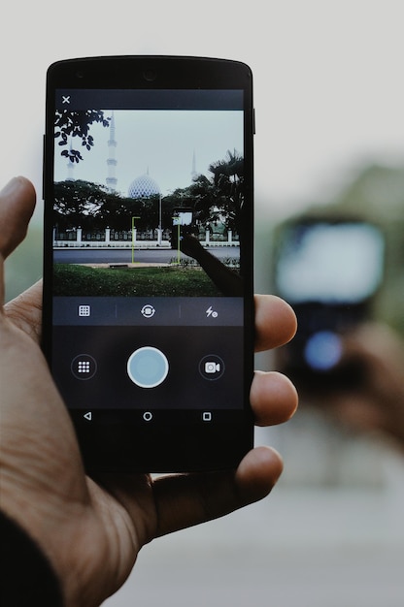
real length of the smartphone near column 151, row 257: 13.7 centimeters
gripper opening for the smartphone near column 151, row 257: 6.8 centimeters
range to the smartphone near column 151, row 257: 31.8 centimeters
